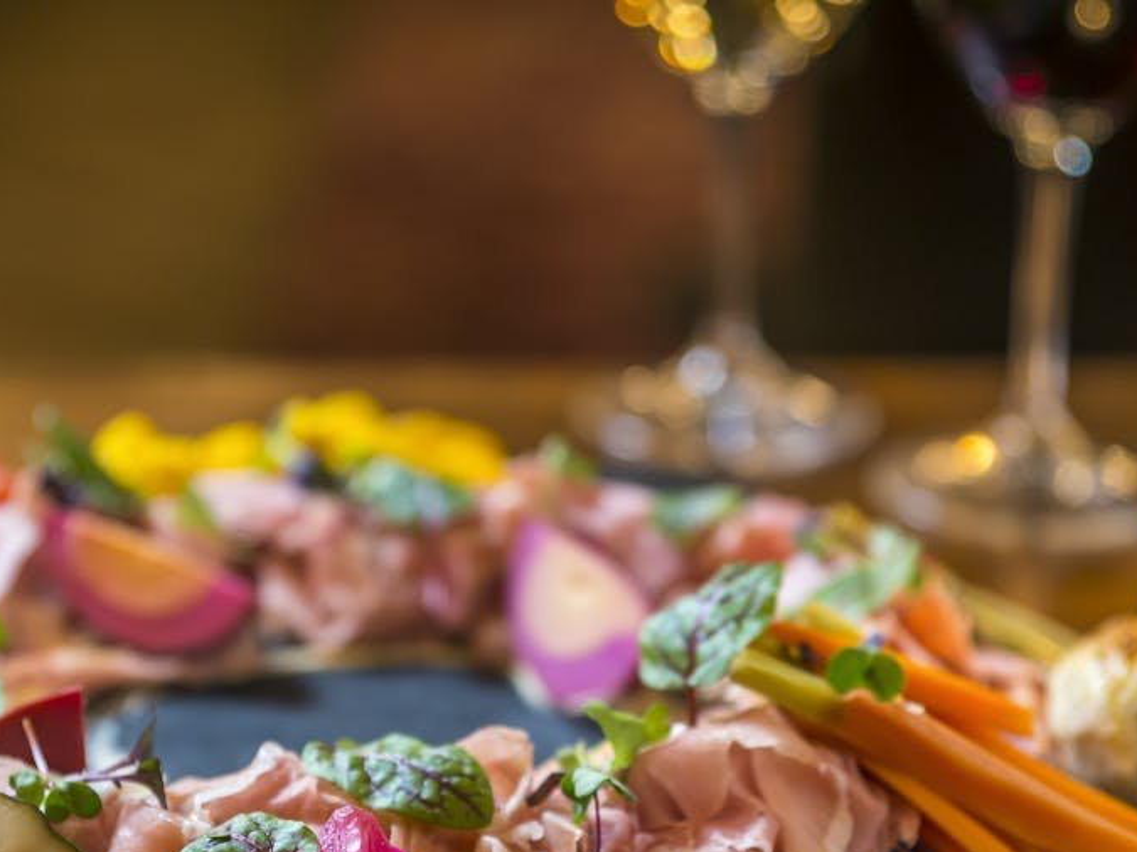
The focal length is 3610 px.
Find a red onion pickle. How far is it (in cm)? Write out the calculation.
Position in the image: (142, 585)
Opposite edges: (42, 543), (238, 627)
Apparent span = √((238 − 42)² + (627 − 543)²) = 213 px
Actual span ≈ 4.0 cm
Distance = focal length × actual span ÷ apparent span = 3610 × 4.0 ÷ 213 = 67.8 cm
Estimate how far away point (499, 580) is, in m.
0.696
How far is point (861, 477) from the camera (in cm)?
82.3
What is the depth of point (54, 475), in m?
0.695
